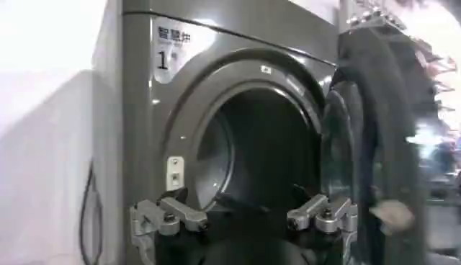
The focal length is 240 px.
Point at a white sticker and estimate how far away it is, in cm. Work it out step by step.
Location: (183, 39)
Opposite edges: (172, 78), (185, 23)
Size in the image = sqrt((185 - 172)**2 + (78 - 23)**2) = 57 px
True size ~ 11.5 cm
Distance from the camera = focal length * true size / size in the image = 240 * 11.5 / 57 = 48.4 cm
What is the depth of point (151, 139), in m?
0.43
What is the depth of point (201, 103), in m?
0.50
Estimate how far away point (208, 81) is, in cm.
50.6
